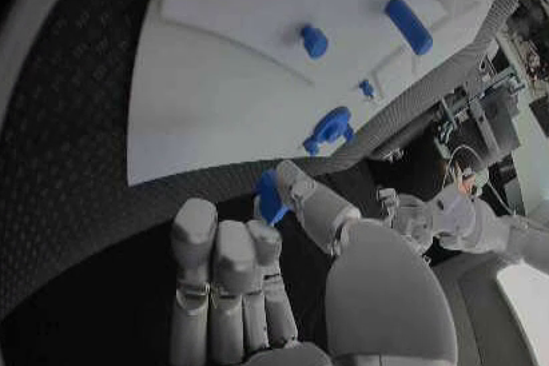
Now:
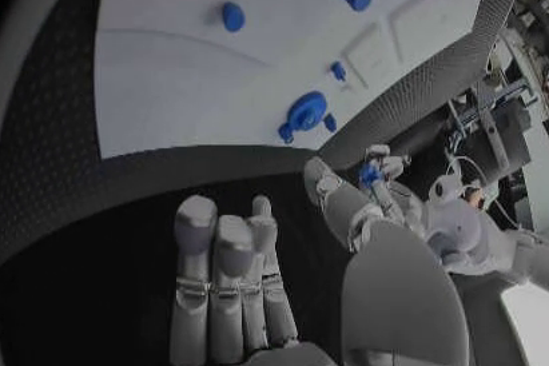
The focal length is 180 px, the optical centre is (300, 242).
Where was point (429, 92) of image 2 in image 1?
[429, 94]
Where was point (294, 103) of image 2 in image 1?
[322, 118]
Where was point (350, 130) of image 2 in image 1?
[359, 135]
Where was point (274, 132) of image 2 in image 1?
[299, 146]
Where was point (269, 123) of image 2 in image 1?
[295, 138]
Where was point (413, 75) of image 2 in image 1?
[419, 82]
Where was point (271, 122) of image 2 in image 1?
[298, 137]
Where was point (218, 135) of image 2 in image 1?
[250, 153]
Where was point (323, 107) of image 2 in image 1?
[347, 120]
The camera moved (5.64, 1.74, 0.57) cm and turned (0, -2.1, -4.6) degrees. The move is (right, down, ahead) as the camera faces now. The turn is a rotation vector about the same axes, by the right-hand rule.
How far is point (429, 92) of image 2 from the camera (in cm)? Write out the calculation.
In image 1: (429, 94)
Lens distortion: too large to triangulate
Depth by eye ≈ 34.1 cm
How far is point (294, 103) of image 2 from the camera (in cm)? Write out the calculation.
In image 1: (322, 118)
Lens distortion: too large to triangulate
Depth by eye ≈ 21.1 cm
